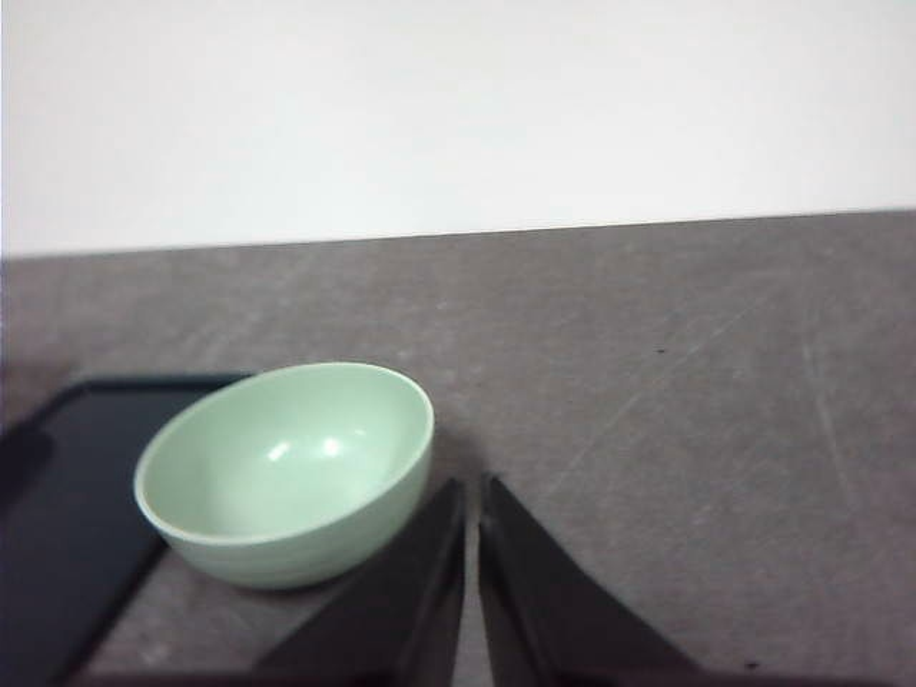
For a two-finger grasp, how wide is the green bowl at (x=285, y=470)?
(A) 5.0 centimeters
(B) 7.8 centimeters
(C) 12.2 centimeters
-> (C) 12.2 centimeters
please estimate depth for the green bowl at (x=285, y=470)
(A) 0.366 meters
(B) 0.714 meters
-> (A) 0.366 meters
